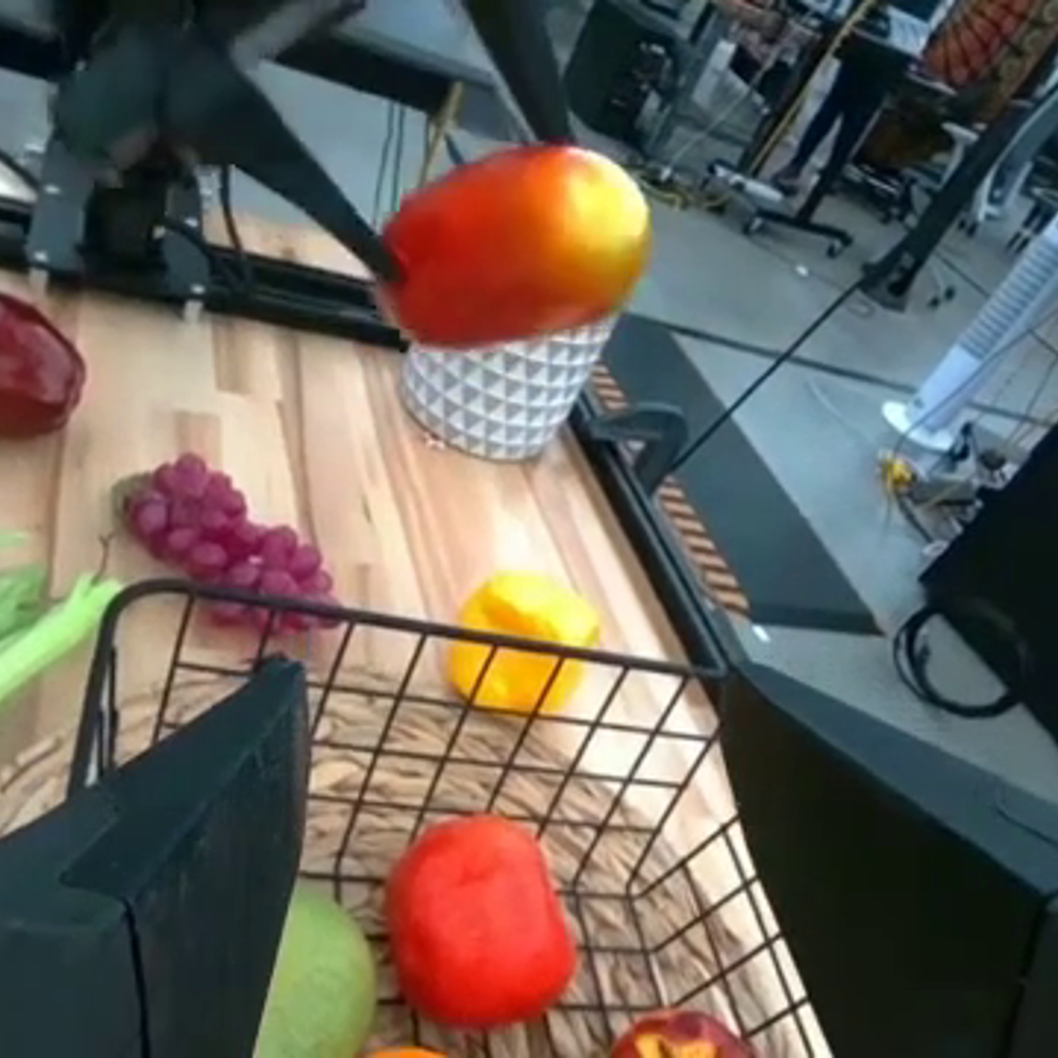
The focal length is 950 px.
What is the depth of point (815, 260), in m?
4.72
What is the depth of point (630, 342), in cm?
306.3
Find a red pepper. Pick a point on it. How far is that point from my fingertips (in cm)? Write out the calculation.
Where the fingertips would meet: at (531, 697), depth ≈ 10.9 cm
Red pepper: at (483, 950), depth ≈ 33.5 cm
Ahead = object depth - fingertip depth = 33.5 - 10.9 = 22.6 cm
Right of the fingertips ≈ 0.5 cm
Down from the fingertips ≈ 12.8 cm
Straight-line distance = √(ahead² + right² + down²) = √(22.6² + 0.5² + 12.8²) = 26.0 cm
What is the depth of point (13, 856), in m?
0.06
